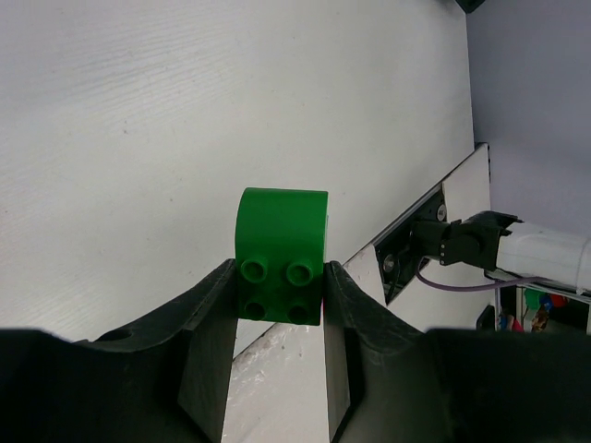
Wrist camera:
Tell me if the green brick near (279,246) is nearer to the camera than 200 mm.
Yes
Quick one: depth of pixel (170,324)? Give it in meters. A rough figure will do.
About 0.08 m
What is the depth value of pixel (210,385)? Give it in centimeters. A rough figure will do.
About 10 cm
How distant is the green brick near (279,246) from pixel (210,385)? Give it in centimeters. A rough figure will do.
About 5 cm
